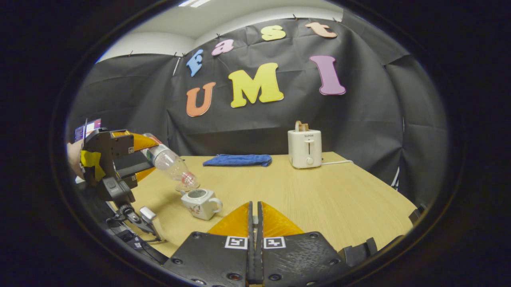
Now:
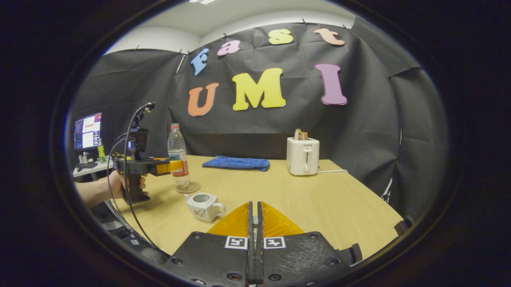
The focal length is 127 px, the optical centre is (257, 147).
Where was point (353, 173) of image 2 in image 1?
[359, 163]
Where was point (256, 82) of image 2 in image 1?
[252, 78]
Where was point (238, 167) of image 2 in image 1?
[239, 163]
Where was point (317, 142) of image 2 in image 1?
[318, 132]
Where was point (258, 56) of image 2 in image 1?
[253, 53]
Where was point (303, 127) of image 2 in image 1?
[303, 119]
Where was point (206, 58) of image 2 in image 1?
[201, 59]
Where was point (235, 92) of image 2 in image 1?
[232, 90]
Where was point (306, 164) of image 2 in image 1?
[308, 156]
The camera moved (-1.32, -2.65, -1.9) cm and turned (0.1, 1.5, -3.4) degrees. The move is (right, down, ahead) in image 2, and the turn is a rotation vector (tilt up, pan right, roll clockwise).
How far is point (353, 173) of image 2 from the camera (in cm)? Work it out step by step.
Match in image 1: (359, 163)
Lens distortion: too large to triangulate
Depth ≈ 56.8 cm
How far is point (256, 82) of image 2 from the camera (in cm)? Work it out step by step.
Match in image 1: (252, 78)
Lens distortion: too large to triangulate
Depth ≈ 72.2 cm
